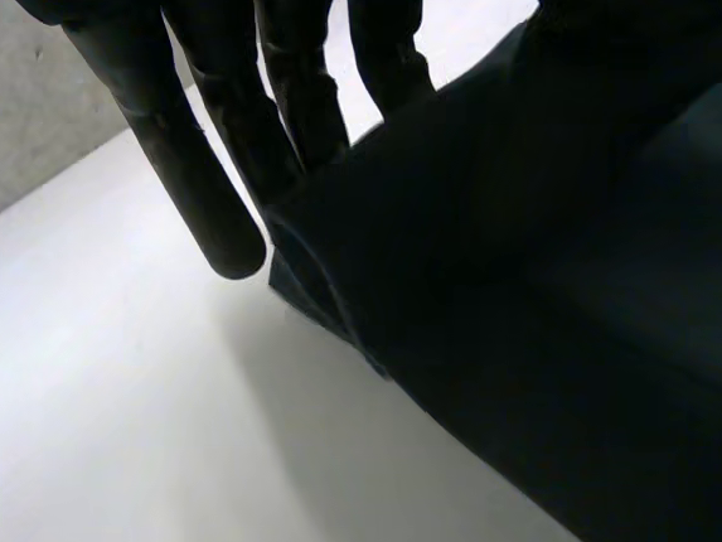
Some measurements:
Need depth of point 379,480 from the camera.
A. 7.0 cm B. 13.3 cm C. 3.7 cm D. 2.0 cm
B.
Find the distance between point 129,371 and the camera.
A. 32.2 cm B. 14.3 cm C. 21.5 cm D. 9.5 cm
C.
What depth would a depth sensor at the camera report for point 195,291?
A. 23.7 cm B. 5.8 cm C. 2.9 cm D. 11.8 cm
A.
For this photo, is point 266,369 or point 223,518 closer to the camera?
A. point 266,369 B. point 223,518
B.
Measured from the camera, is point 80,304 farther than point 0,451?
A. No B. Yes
B.
